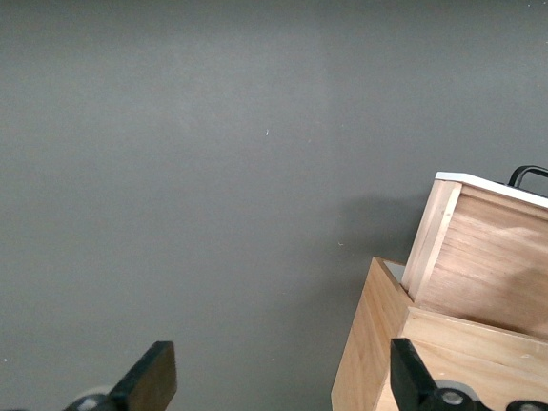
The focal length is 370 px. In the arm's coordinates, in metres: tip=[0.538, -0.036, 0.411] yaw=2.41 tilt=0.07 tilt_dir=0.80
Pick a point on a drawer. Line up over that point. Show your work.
Drawer: pixel (515, 268)
Going straight down, the gripper lands at: (302, 220)
Gap right in the picture ≈ 0.273 m
Gap up in the picture ≈ -0.050 m
Picture right, in the arm's axes = (cos(yaw), sin(yaw)) = (cos(2.41), sin(2.41)) = (-0.744, 0.668)
Picture up, in the arm's axes = (-sin(yaw), cos(yaw)) = (-0.668, -0.744)
Move = gap right · picture right + gap up · picture up = 0.273 · (-0.744, 0.668) + (-0.050) · (-0.668, -0.744) = (-0.170, 0.220) m
New position = tip + move = (0.538, -0.036) + (-0.170, 0.220) = (0.368, 0.184) m
Distance to move = √((-0.170)² + 0.220²) = 0.278 m
Lined up before moving (within 0.02 m)? 0.278 ≥ 0.02, so no
